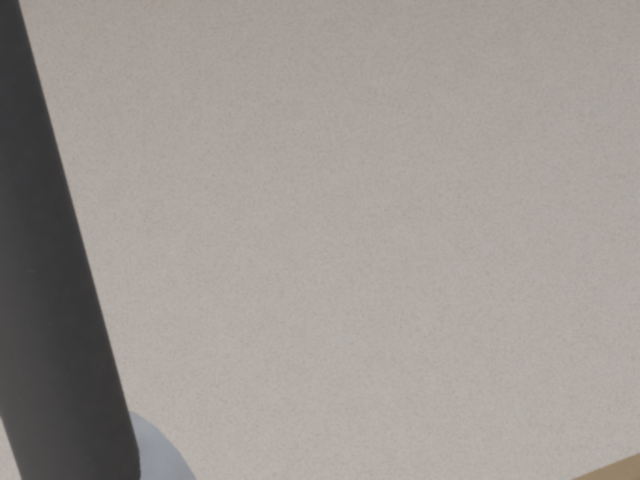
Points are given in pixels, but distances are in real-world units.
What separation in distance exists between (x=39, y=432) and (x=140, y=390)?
1643 millimetres

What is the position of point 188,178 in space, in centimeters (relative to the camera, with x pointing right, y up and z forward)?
(-20.3, 9.5, 261.0)

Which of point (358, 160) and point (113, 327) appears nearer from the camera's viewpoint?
point (113, 327)

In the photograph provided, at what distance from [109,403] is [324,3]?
7.803ft

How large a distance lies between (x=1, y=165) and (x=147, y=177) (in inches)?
81.58

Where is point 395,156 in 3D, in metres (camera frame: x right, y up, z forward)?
(0.116, 0.129, 2.608)

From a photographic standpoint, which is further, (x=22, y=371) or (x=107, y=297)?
(x=107, y=297)

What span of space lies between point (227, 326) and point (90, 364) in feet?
5.661

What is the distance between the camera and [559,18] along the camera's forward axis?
2865 millimetres

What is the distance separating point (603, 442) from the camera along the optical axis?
211.8 centimetres

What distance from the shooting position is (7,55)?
541mm

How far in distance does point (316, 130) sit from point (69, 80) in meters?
0.459

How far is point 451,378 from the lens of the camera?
2.227 m

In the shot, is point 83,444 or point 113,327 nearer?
point 83,444

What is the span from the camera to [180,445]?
2.176m

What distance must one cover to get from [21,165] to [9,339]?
72 millimetres

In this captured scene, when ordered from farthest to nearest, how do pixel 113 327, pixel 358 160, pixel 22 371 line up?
1. pixel 358 160
2. pixel 113 327
3. pixel 22 371

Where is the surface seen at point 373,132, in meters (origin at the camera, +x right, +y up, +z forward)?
(0.084, 0.169, 2.661)

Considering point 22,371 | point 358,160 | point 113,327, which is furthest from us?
point 358,160

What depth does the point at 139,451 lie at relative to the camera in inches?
26.59

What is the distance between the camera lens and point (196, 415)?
7.269ft

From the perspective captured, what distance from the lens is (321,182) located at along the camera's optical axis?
257.4 centimetres

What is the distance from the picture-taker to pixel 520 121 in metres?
2.650
